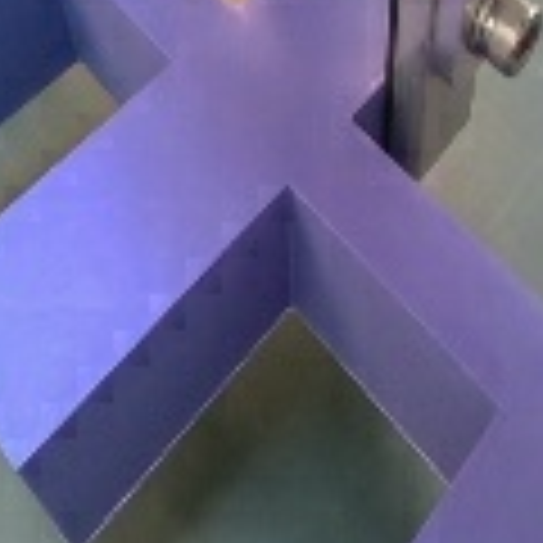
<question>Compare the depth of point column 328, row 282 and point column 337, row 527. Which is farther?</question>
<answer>point column 337, row 527</answer>
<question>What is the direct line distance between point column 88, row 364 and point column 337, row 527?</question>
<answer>0.072 m</answer>
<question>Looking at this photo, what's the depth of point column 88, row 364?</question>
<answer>0.115 m</answer>
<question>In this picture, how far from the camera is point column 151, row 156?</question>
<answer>0.132 m</answer>
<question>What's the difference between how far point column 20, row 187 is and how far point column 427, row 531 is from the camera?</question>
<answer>0.105 m</answer>
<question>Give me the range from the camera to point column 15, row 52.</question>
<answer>0.173 m</answer>
